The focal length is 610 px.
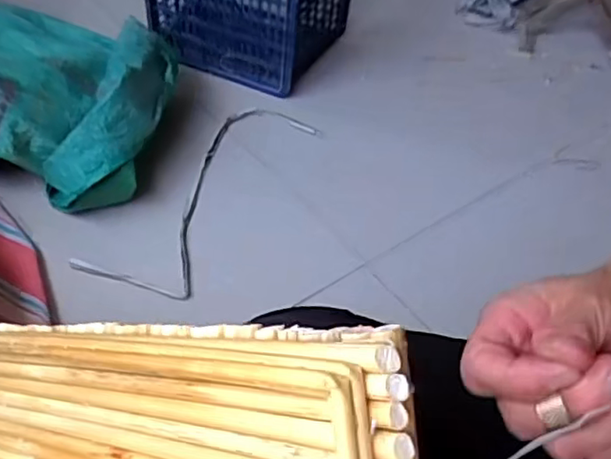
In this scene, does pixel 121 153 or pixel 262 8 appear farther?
pixel 262 8

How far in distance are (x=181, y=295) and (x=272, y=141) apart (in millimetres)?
347

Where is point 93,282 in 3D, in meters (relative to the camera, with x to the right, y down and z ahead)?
(-0.297, 0.075, 0.844)

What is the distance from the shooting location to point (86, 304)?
32.65 inches

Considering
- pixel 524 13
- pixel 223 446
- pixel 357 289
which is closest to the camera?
pixel 223 446

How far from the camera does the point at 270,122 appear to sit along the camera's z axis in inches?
43.19

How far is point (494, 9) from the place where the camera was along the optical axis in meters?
1.447

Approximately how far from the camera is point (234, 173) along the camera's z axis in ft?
3.267

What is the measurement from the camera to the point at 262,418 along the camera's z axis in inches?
7.51

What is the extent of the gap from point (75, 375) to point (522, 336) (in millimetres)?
202

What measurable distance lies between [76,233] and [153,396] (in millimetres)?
708

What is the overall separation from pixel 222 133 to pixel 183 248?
10.38 inches

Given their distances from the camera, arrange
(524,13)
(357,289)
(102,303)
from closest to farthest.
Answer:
(102,303)
(357,289)
(524,13)

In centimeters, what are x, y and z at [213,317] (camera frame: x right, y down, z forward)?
(-12.9, 12.2, 84.6)

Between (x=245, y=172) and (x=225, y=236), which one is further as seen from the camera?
(x=245, y=172)

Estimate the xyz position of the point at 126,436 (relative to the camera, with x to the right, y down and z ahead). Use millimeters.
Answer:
(-70, 81, 236)

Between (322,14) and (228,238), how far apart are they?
1.798 ft

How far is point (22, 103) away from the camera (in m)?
0.868

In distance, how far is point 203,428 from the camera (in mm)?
210

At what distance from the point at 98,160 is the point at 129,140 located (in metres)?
0.051

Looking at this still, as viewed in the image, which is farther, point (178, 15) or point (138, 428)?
point (178, 15)

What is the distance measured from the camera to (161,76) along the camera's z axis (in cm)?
92.5

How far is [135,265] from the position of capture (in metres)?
0.857
